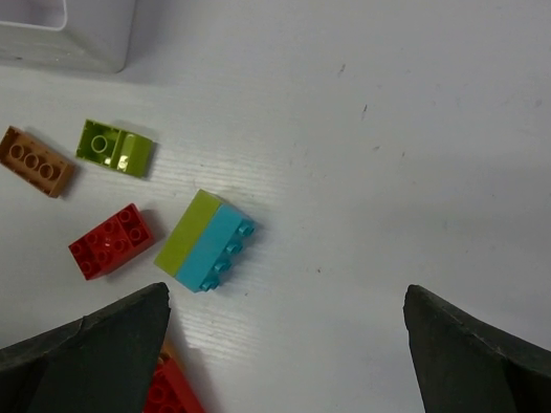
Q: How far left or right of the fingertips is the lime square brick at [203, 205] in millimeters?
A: 63 mm to the left.
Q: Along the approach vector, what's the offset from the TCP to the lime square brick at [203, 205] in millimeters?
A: 124 mm.
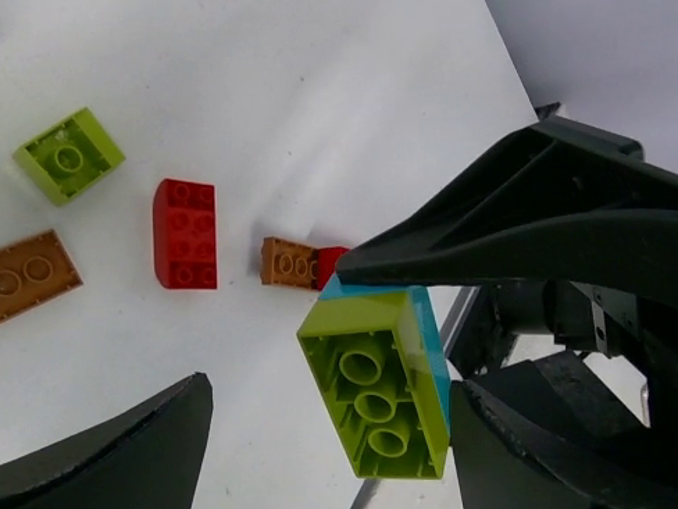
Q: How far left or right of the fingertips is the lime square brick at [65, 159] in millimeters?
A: 140 mm to the left.
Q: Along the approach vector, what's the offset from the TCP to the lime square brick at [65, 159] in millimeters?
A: 155 mm.
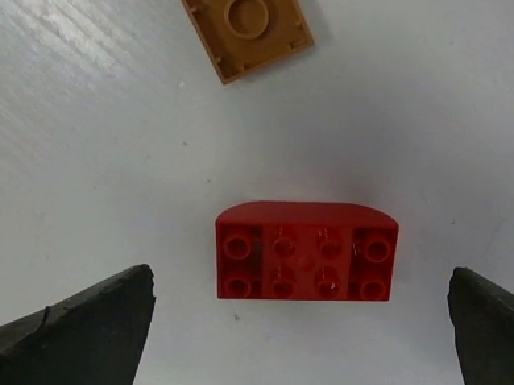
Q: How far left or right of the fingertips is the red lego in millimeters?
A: 7 mm to the left.
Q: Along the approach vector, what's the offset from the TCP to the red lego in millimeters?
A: 25 mm.
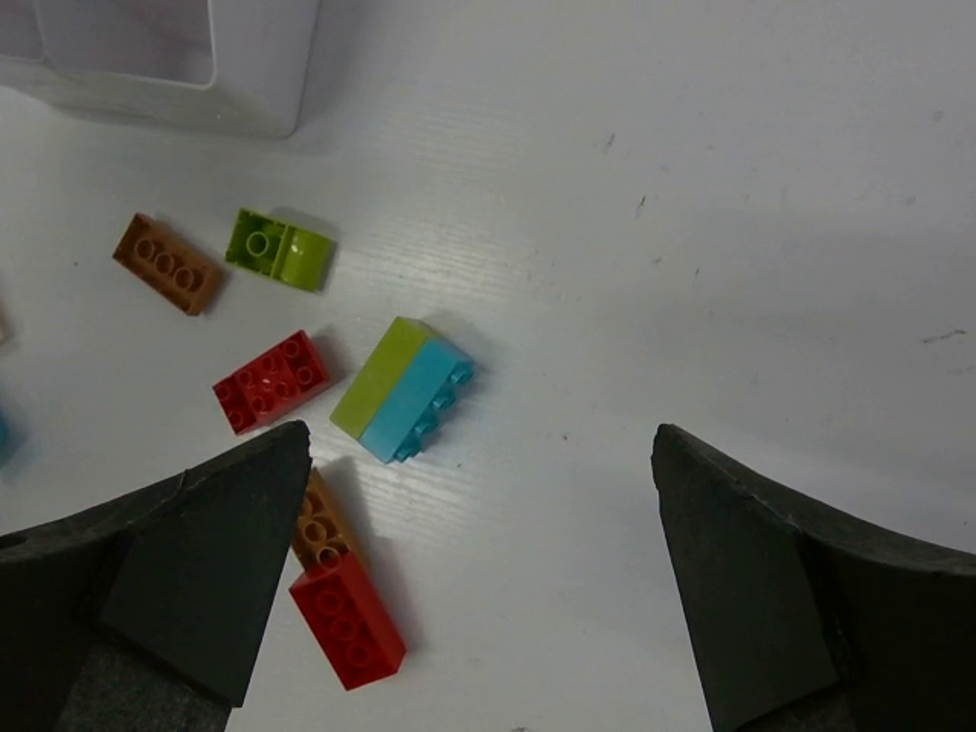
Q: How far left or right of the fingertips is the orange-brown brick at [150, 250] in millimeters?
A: 206 mm to the left.
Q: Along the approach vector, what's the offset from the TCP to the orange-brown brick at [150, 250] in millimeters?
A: 196 mm.
